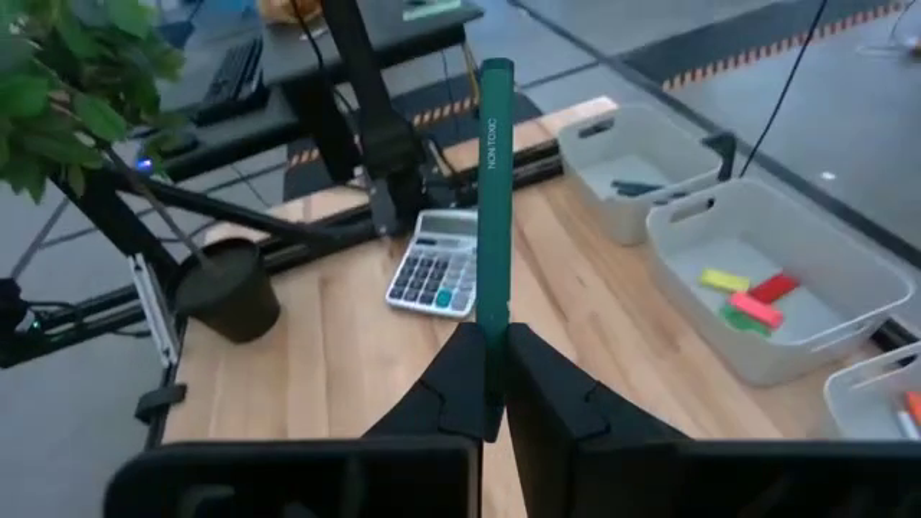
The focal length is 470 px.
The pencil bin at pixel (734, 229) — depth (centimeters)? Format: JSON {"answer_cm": 54.6}
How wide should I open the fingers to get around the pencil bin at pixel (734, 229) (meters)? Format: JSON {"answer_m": 0.206}
